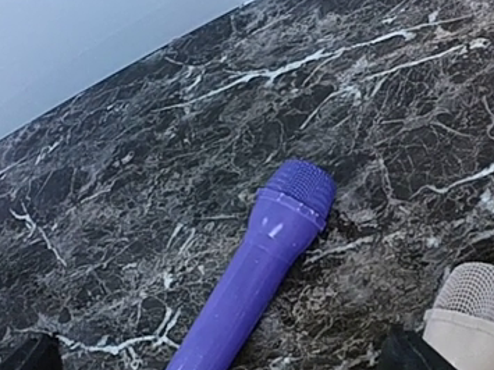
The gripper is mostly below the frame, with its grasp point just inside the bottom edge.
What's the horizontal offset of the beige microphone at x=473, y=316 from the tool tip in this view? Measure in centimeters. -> Probably 11.2cm to the right.
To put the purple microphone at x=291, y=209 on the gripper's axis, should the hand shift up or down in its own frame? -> It's down in the gripper's frame.
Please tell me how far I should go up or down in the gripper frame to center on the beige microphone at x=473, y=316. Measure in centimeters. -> Move 7.0cm down.
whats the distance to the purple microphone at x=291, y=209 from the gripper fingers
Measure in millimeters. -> 194mm in a straight line.
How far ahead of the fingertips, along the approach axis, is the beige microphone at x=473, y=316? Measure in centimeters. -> 6.3cm from the fingertips.
